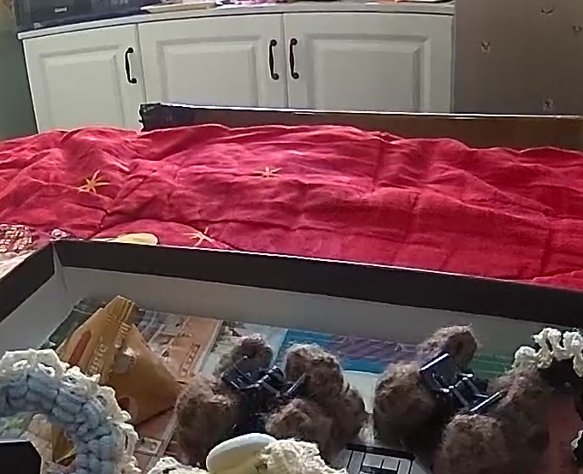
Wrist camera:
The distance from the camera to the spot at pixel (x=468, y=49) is 122.9 cm.
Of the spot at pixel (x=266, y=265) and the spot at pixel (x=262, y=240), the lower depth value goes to the spot at pixel (x=266, y=265).
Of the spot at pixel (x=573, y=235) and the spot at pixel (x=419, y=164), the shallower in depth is the spot at pixel (x=573, y=235).
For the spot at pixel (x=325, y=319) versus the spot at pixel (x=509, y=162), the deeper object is the spot at pixel (x=509, y=162).
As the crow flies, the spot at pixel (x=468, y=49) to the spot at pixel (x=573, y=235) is 97.4 cm.
